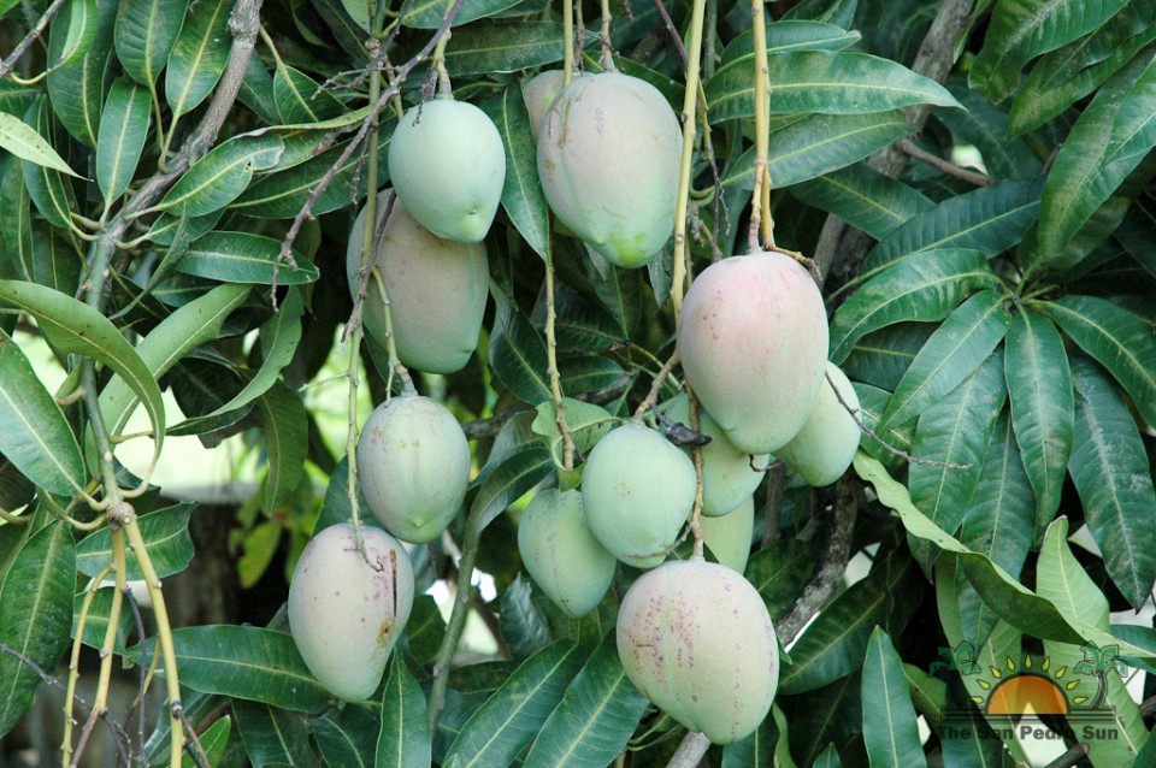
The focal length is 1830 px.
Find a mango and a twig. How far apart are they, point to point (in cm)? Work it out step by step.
Mango: at (755, 348), depth ≈ 100.5 cm
Twig: at (942, 164), depth ≈ 139.1 cm
Offset across the image ≈ 23.2 cm
Depth offset = 139.1 - 100.5 = 38.6 cm
Distance = √(offset across the image² + depth offset²) = √(23.2² + 38.6²) = 45.0 cm
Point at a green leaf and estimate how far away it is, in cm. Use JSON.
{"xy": [821, 84], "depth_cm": 120.5}
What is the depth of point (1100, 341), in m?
1.28
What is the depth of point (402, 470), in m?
1.10
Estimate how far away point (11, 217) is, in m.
1.24
